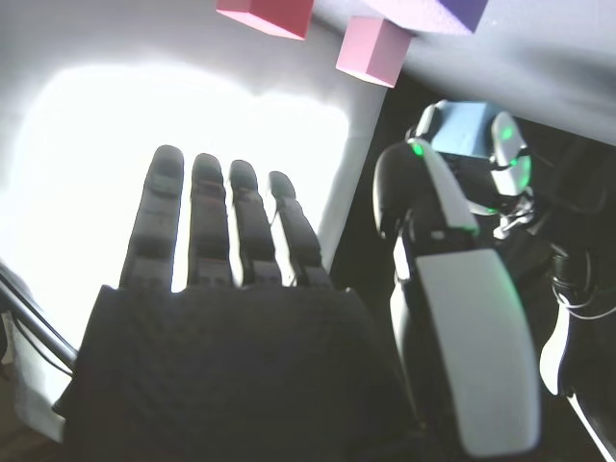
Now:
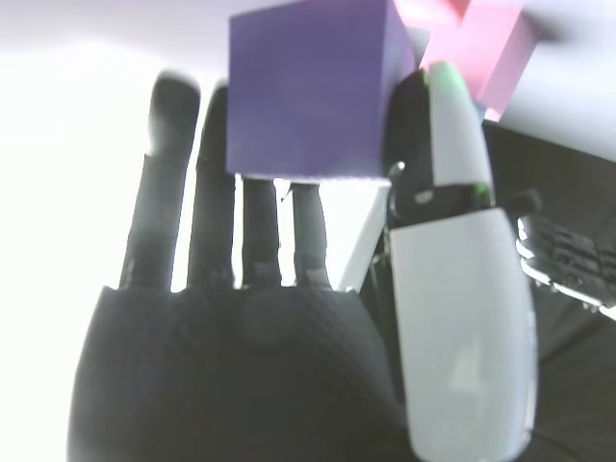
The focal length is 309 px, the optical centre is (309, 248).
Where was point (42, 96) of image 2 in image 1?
[110, 82]
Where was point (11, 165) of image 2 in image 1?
[92, 123]
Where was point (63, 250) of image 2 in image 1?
[118, 179]
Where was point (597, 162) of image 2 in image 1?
[537, 128]
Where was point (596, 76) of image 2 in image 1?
[457, 54]
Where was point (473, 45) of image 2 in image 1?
[362, 40]
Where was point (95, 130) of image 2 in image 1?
[139, 103]
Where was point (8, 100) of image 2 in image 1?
[92, 85]
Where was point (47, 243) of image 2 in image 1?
[110, 173]
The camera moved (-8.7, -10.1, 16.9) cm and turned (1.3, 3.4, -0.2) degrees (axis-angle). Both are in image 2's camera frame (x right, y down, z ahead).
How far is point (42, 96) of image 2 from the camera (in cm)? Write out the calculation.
In image 1: (110, 82)
Lens distortion: too large to triangulate
Estimated depth ≈ 23.0 cm
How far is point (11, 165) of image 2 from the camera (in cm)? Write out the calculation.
In image 1: (92, 123)
Lens distortion: too large to triangulate
Estimated depth ≈ 23.6 cm
